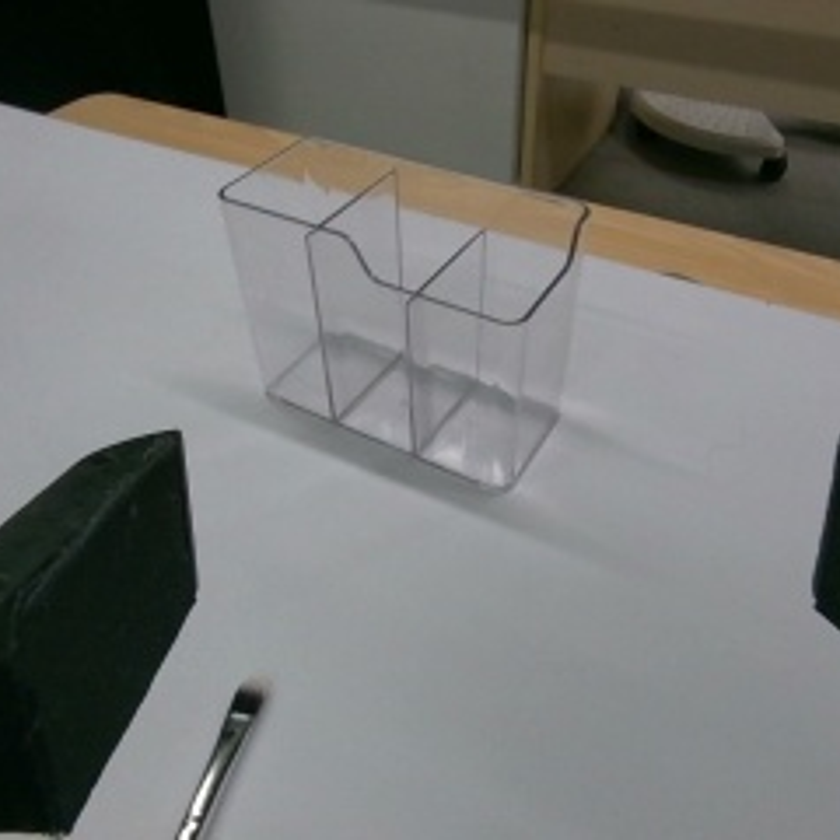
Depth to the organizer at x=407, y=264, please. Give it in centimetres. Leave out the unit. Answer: 32.3
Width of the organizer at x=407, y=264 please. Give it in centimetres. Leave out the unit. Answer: 13.2
